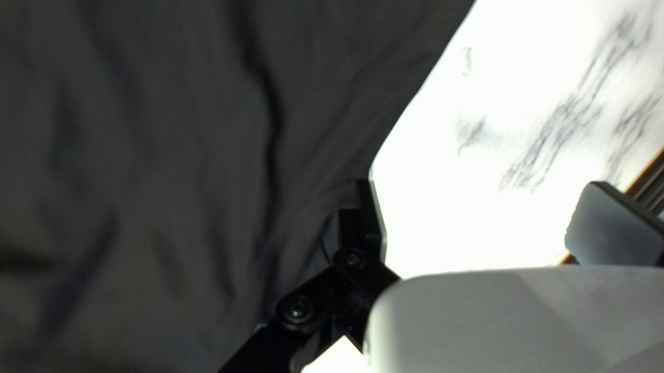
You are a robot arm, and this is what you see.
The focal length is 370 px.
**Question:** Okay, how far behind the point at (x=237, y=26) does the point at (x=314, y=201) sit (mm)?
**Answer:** 51 mm, approximately.

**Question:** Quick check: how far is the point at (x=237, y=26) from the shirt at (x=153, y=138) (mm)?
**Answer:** The distance is about 86 mm.

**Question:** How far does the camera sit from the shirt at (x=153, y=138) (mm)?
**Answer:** Approximately 229 mm.

